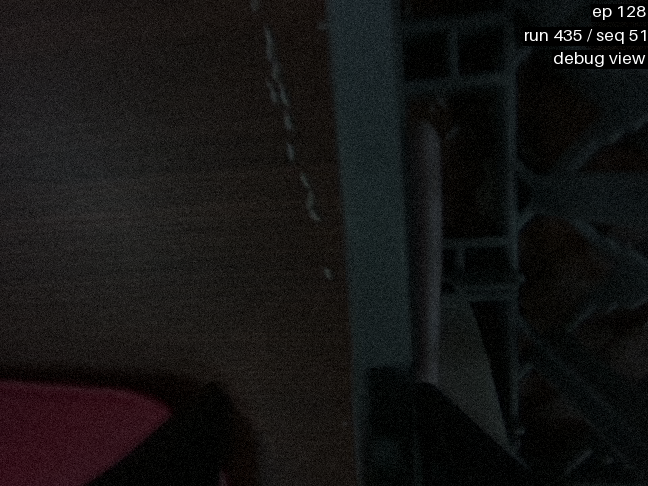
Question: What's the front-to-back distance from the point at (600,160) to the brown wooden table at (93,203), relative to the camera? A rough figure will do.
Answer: Roughly 24 millimetres farther from the camera.

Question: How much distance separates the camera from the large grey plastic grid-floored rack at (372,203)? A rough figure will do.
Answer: It's about 76 millimetres away.

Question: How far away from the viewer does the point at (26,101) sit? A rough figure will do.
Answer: About 178 millimetres.

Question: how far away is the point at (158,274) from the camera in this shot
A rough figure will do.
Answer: 181 millimetres or so.

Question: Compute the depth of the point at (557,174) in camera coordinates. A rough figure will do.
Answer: Close to 148 millimetres.

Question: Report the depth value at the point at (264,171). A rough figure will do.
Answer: It's about 170 millimetres away.

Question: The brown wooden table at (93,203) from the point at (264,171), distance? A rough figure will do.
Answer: My estimate is 74 millimetres.

